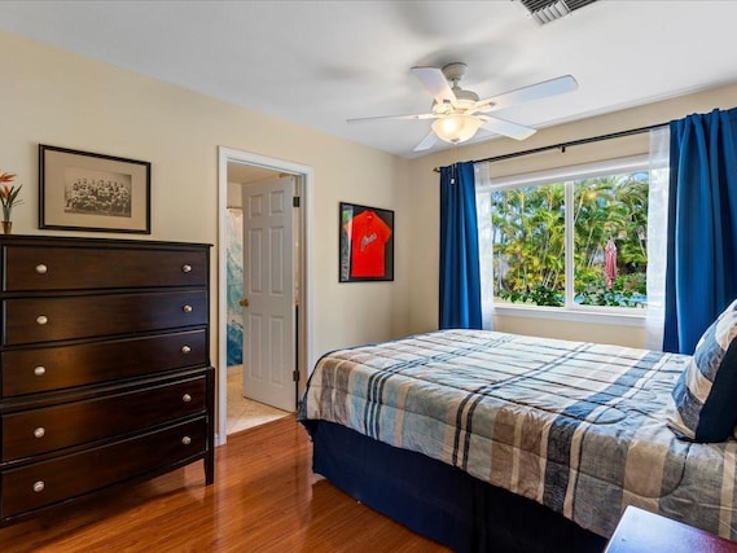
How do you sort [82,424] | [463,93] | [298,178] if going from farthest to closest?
[298,178]
[463,93]
[82,424]

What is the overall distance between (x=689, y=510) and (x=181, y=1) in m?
2.71

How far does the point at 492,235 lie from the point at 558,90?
1.94 metres

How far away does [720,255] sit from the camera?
2.67 m

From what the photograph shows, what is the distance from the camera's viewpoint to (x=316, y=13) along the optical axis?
1968 mm

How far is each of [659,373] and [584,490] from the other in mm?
993

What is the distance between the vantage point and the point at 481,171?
3.88m

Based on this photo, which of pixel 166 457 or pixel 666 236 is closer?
pixel 166 457

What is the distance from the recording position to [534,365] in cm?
223

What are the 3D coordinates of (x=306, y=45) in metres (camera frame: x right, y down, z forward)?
(-0.34, -1.27, 2.25)

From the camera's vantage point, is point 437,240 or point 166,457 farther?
point 437,240

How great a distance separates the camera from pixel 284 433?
3171 mm

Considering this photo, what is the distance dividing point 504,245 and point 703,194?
1.54 metres

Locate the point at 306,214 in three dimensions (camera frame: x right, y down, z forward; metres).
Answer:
(-0.54, -0.54, 3.56)

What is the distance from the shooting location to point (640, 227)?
3246 millimetres

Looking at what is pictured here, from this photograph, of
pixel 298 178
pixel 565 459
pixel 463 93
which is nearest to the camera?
pixel 565 459

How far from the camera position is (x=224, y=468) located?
258cm

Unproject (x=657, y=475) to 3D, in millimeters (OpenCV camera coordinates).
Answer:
(871, 603, 1270)

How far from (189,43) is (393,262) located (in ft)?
9.06

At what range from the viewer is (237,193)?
4926 mm

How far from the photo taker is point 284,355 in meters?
3.67

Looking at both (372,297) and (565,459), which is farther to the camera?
(372,297)

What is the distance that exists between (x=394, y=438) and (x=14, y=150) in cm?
243
